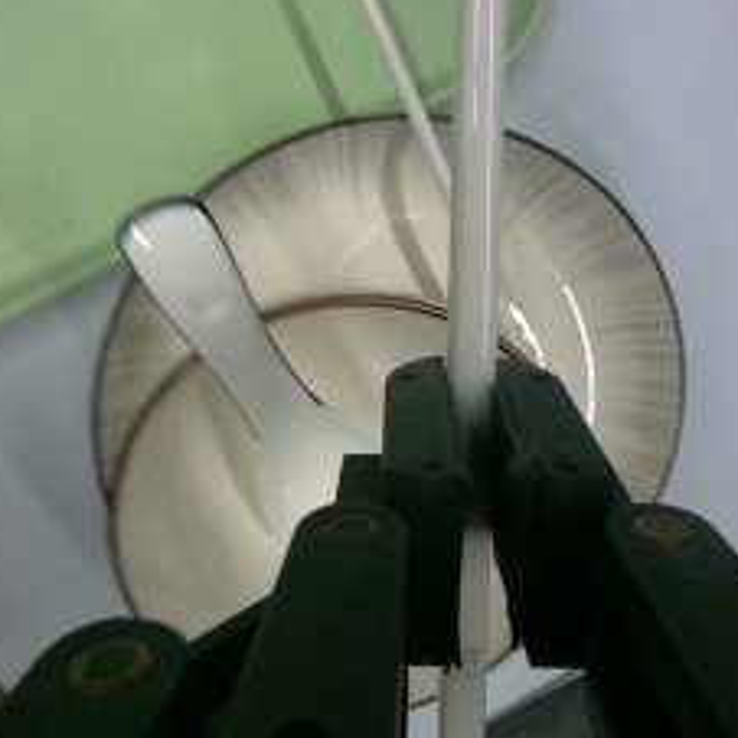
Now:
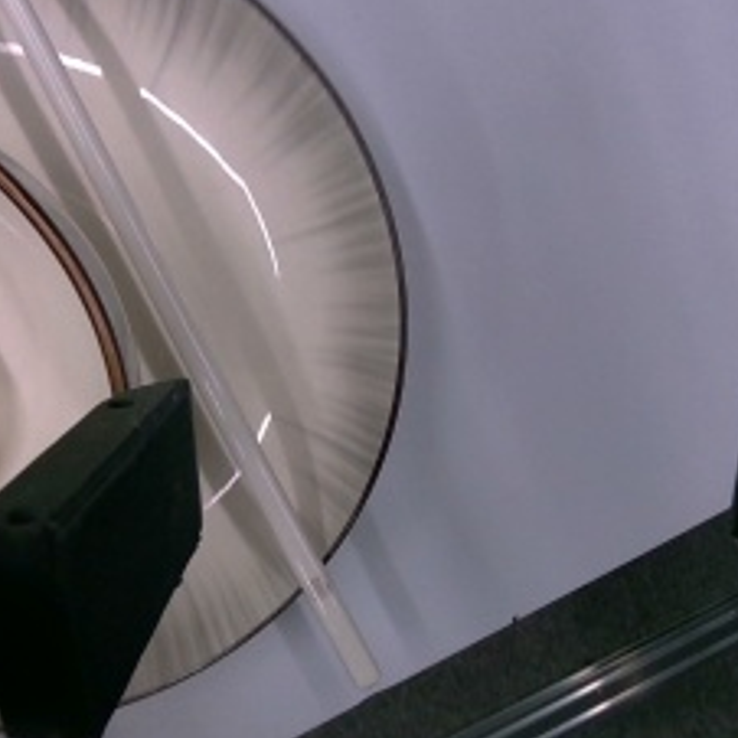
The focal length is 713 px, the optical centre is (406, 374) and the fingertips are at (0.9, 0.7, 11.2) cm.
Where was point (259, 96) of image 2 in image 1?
[582, 242]
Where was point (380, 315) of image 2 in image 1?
[661, 391]
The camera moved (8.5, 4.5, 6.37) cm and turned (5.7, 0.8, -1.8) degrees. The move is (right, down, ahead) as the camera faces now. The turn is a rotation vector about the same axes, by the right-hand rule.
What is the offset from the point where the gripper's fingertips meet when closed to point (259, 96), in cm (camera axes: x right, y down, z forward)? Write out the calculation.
Same point in image 1: (582, 242)
Lens distortion: small
With the camera's turn undone = (582, 242) rotated by (-5.7, -0.8, 1.8) degrees = (572, 320)
Parallax in x = 572 − 259 = 313 px
Pixels from centre = 572 − 406 = 166 px
Depth = (focal length × move right − pixels from centre × move ahead) ÷ parallax = (713 × 8.5 − 166 × 6.37) ÷ 313 = (6060.5 − 1057.42) ÷ 313 = 5003.08 ÷ 313 = 16.0 cm
Right of the camera = (x − centre x) × depth ÷ focal length = (259 − 406) × 16.0 ÷ 713 = -3.3 cm
Down from the camera = (y − centre y) × depth ÷ focal length = (96 − 374) × 16.0 ÷ 713 = -6.2 cm
Offset = (right, down, depth) − fingertips = (-3.3, -6.2, 16.0) − (0.9, 0.7, 11.2) = (-4.2, -6.9, 4.8) cm
If I closed now, would that point be between the fingertips? no
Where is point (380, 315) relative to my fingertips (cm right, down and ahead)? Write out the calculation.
Same point in image 1: (661, 391)
Lens distortion: small
With the camera's turn undone = (661, 391) rotated by (-5.7, -0.8, 1.8) degrees = (650, 470)
Parallax in x = 650 − 380 = 270 px
Pixels from centre = 650 − 406 = 244 px
Depth = (focal length × move right − pixels from centre × move ahead) ÷ parallax = (713 × 8.5 − 244 × 6.37) ÷ 270 = (6060.5 − 1554.28) ÷ 270 = 4506.22 ÷ 270 = 16.7 cm
Right of the camera = (x − centre x) × depth ÷ focal length = (380 − 406) × 16.7 ÷ 713 = -0.6 cm
Down from the camera = (y − centre y) × depth ÷ focal length = (315 − 374) × 16.7 ÷ 713 = -1.4 cm
Offset = (right, down, depth) − fingertips = (-0.6, -1.4, 16.7) − (0.9, 0.7, 11.2) = (-1.5, -2.1, 5.5) cm
If I closed now, would that point be between the fingertips? no
